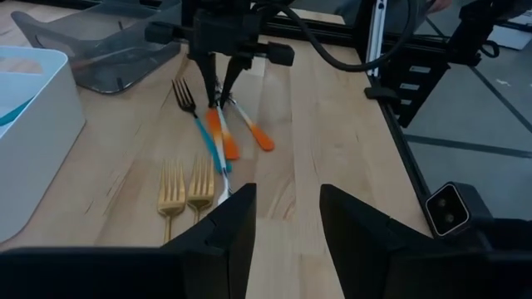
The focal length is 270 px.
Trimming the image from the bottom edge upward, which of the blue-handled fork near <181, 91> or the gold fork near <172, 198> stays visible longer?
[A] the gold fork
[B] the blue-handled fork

[B] the blue-handled fork

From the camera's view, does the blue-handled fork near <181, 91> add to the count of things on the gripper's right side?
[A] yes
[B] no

[B] no

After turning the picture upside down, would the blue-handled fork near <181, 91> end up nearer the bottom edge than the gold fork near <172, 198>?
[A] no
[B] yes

[B] yes

